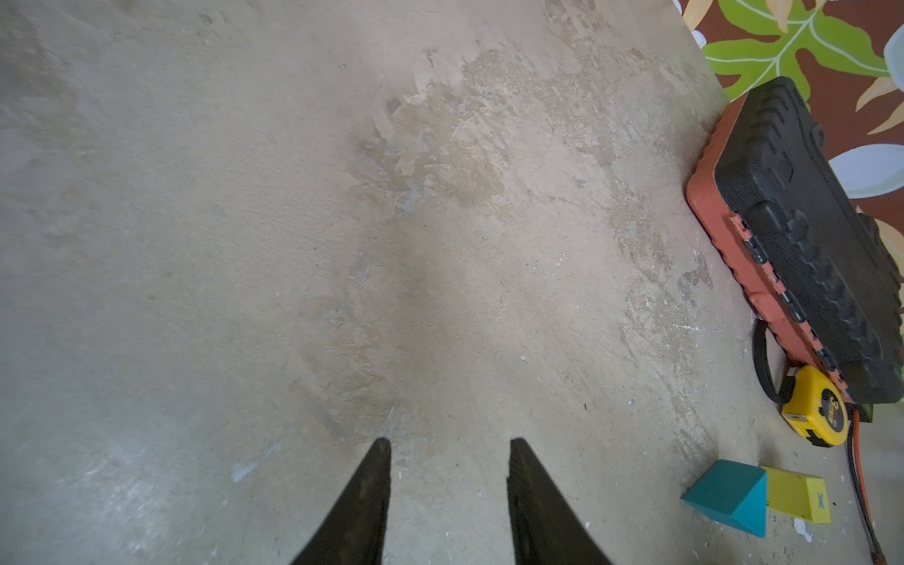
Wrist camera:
> Give me the fingertip distance to the yellow block @ (798,495).
Measured at the fingertips, my distance to the yellow block @ (798,495) is 0.322 m.
